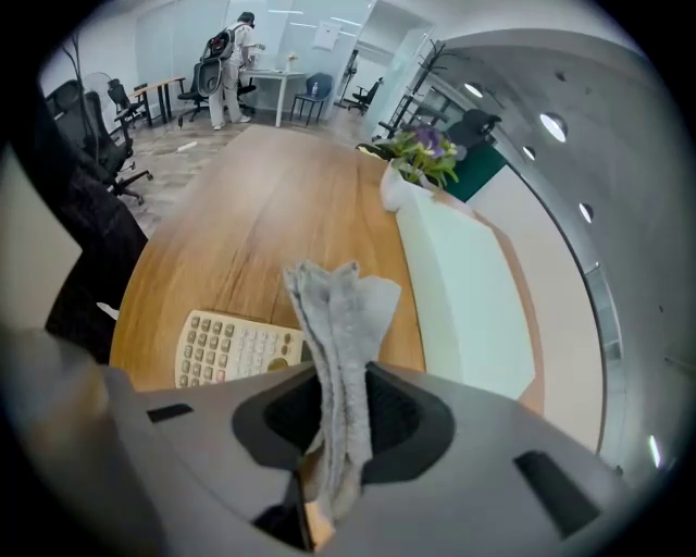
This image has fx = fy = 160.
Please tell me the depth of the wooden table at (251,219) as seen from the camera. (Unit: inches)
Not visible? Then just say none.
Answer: about 7.3 inches
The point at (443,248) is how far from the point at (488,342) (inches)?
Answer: about 5.3 inches
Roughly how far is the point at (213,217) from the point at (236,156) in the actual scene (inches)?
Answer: about 6.1 inches
